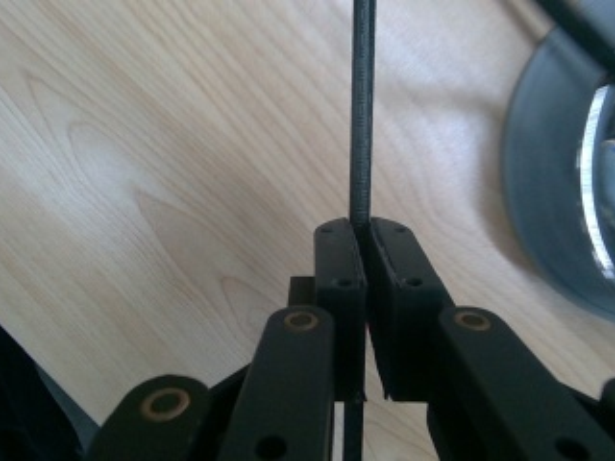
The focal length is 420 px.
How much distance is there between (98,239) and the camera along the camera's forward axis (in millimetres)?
201

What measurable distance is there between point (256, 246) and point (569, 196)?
0.140m

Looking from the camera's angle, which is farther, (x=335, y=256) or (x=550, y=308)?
(x=550, y=308)

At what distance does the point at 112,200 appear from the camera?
0.647ft

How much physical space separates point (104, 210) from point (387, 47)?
5.83 inches

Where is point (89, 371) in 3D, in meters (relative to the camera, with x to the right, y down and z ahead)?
(-0.110, 0.071, 0.213)

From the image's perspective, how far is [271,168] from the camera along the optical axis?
7.42 inches

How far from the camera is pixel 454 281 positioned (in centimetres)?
19.0

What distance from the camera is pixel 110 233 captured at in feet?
0.657

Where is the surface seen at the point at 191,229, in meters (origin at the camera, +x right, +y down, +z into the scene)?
(-0.054, 0.000, 0.196)

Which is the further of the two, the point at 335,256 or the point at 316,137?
the point at 316,137

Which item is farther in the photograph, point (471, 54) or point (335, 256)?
point (471, 54)

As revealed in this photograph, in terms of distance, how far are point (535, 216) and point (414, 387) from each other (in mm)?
132

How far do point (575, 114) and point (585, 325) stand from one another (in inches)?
3.78

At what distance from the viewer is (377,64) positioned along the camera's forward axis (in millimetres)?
178

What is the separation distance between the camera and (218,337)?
0.669ft

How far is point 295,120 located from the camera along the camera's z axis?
184 mm
